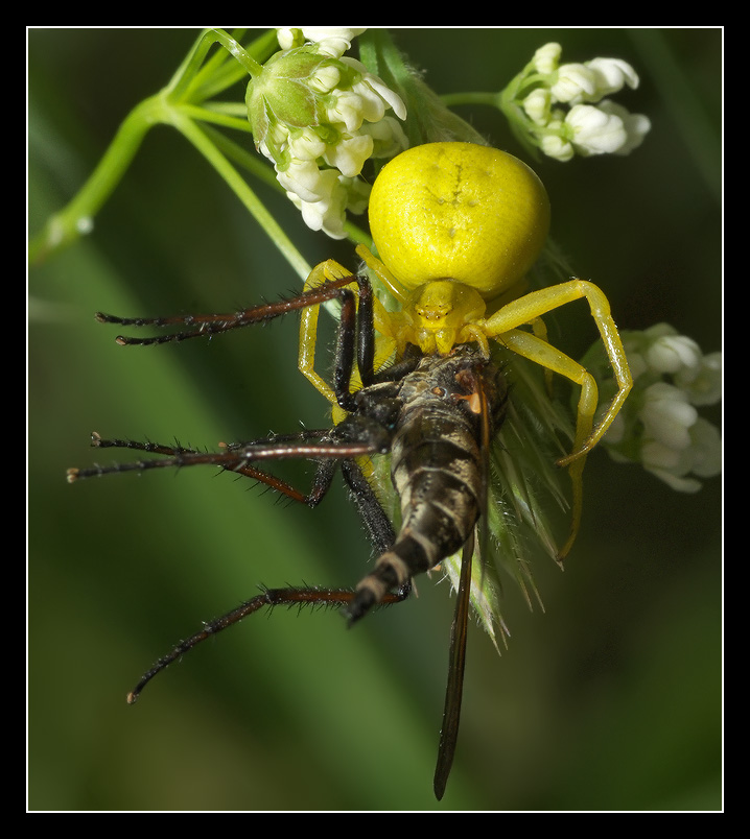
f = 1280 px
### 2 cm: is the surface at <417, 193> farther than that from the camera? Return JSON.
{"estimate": true}

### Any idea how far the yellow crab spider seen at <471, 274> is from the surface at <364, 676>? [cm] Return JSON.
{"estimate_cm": 2}

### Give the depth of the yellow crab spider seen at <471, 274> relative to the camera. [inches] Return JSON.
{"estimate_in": 2}

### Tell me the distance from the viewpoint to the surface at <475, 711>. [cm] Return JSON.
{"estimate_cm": 6}

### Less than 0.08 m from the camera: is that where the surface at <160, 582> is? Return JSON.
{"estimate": true}

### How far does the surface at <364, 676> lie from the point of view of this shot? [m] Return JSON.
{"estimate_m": 0.06}

